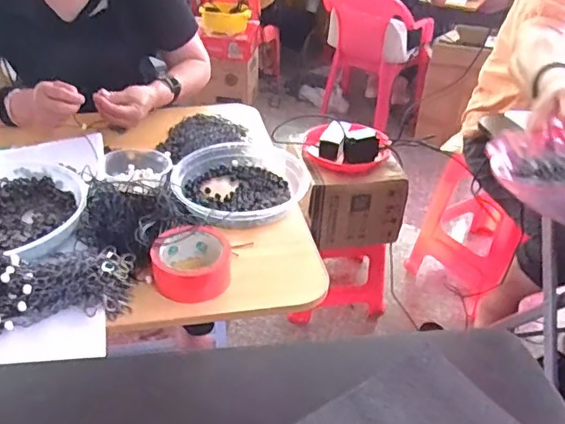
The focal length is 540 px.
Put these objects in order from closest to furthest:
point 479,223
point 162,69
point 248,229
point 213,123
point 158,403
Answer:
point 158,403 → point 248,229 → point 213,123 → point 162,69 → point 479,223

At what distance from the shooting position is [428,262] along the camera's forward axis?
1.876 m

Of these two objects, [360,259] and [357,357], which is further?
[360,259]

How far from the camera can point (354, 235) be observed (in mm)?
1431

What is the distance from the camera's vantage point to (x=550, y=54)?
90.4 cm

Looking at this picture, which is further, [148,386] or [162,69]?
[162,69]

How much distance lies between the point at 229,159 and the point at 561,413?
0.607 m

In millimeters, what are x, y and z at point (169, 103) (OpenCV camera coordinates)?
(-231, -221, 1100)

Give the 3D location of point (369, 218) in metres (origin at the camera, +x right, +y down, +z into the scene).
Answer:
(0.224, 0.019, 1.422)

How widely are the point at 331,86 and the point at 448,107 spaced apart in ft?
1.954

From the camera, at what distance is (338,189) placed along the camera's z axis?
137.4cm

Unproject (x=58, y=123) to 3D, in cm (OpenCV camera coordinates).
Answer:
(-39.4, -15.5, 93.6)

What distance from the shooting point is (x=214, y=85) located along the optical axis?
8.656 ft

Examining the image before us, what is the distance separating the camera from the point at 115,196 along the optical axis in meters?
0.742

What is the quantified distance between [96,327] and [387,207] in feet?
3.147

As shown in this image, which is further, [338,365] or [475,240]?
[475,240]

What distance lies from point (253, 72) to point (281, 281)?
87.92 inches

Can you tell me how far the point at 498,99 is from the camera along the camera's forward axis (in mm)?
1311

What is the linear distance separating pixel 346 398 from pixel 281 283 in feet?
0.734

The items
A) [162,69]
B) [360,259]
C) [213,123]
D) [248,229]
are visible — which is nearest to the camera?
[248,229]

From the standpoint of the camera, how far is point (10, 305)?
60.2cm

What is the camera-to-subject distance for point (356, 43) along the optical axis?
2532 millimetres

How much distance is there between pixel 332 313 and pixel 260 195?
0.910 metres
